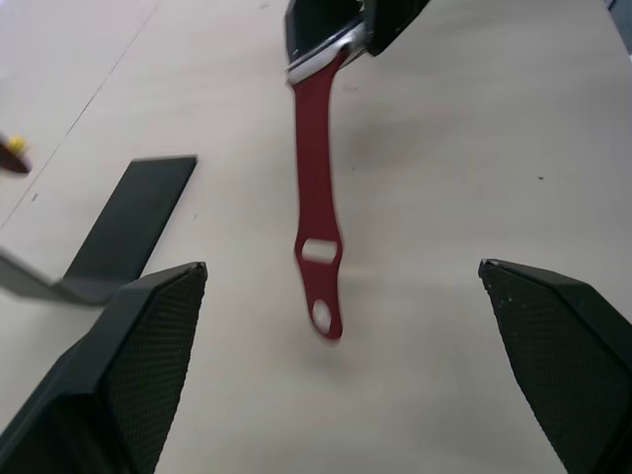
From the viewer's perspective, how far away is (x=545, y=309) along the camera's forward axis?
0.076 metres

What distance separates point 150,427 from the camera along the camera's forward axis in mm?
68

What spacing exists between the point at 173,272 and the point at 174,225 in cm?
19.9

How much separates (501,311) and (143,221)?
0.859 ft

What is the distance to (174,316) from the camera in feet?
0.261

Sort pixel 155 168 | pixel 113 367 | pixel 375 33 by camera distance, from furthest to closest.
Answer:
1. pixel 155 168
2. pixel 375 33
3. pixel 113 367

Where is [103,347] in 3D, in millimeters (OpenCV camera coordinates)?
(-33, 17, 60)

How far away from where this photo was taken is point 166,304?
2.99 inches

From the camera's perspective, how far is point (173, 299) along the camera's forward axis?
0.079m

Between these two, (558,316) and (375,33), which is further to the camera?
(375,33)

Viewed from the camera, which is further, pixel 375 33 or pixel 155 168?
pixel 155 168

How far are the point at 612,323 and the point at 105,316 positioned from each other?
0.288 feet

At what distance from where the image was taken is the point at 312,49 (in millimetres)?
154

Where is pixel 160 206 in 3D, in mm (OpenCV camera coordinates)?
(-116, -23, 293)

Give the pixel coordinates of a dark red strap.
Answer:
(316, 197)

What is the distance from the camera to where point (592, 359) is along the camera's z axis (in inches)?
2.49

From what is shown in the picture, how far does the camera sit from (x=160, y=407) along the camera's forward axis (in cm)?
7.2

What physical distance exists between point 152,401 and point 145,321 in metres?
0.015
